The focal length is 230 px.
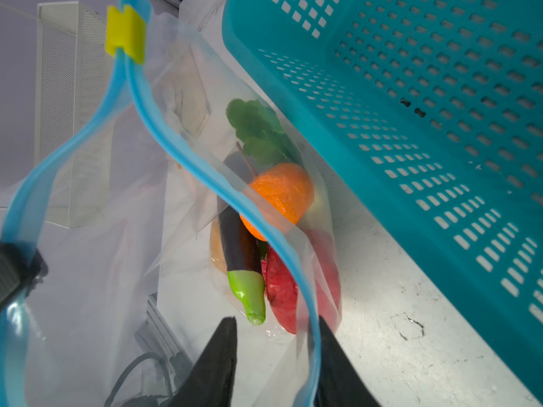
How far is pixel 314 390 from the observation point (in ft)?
0.229

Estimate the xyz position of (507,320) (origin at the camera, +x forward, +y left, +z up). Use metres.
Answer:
(0.081, -0.082, -0.038)

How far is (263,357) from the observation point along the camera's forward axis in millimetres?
317

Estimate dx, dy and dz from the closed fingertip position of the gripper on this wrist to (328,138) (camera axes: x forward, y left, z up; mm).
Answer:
(33, -34, 82)

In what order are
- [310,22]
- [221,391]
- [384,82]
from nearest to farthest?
1. [221,391]
2. [384,82]
3. [310,22]

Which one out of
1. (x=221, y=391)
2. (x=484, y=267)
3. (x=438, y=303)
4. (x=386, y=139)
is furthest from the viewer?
(x=438, y=303)

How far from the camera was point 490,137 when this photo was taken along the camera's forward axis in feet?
0.516

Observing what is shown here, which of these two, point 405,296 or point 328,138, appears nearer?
point 328,138

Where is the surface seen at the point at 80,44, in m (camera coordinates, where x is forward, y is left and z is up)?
(0.333, 0.286, 0.224)

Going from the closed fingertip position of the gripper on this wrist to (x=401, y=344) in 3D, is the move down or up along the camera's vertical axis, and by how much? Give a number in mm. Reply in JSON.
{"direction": "down", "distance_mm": 64}

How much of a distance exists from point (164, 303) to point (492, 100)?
667mm

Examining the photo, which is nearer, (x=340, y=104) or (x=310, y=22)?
(x=340, y=104)

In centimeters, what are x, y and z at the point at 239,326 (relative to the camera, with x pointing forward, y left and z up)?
(35.6, 4.9, -17.7)

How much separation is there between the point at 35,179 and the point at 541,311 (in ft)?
0.667

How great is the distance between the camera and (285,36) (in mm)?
222

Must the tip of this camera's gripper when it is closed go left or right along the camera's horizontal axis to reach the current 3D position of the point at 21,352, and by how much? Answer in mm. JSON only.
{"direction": "left", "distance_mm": 104}

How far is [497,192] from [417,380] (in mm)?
150

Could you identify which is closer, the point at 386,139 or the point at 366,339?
the point at 386,139

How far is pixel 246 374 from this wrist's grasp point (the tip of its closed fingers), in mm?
314

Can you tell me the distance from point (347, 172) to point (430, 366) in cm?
17.2

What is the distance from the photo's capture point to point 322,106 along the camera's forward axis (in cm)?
15.2

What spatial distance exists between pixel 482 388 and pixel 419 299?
0.060 metres

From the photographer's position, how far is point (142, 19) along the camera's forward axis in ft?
0.233

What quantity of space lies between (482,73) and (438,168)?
71 millimetres

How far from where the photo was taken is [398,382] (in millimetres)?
200

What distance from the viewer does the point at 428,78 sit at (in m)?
0.181

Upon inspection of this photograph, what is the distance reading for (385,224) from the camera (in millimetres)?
109
